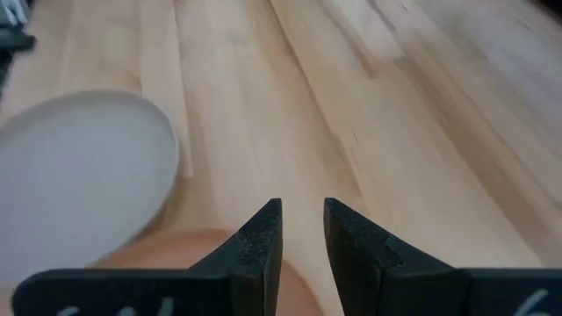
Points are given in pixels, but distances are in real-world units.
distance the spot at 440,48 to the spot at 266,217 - 37.3 cm
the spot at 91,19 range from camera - 39.1 cm
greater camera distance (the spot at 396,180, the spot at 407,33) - the spot at 407,33
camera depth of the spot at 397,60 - 34.5 cm
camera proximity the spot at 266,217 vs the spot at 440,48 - the spot at 266,217
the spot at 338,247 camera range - 8.8 cm
